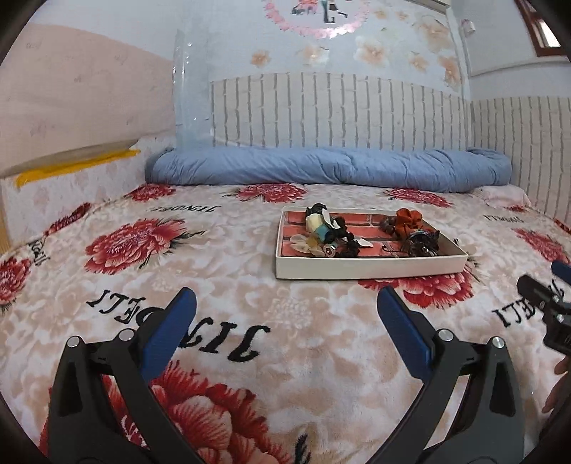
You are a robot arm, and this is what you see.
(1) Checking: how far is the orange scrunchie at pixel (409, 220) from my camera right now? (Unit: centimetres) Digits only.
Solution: 40.0
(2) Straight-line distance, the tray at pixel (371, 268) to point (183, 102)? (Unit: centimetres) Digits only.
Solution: 147.1
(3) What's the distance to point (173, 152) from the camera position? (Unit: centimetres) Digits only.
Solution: 101.0
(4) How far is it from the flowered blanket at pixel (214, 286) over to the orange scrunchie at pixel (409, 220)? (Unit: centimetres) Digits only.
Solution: 38.0
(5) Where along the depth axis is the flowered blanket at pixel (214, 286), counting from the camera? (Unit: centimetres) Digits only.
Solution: 28.9
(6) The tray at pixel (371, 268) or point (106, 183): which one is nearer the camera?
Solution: tray at pixel (371, 268)
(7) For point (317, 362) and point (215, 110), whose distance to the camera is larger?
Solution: point (215, 110)
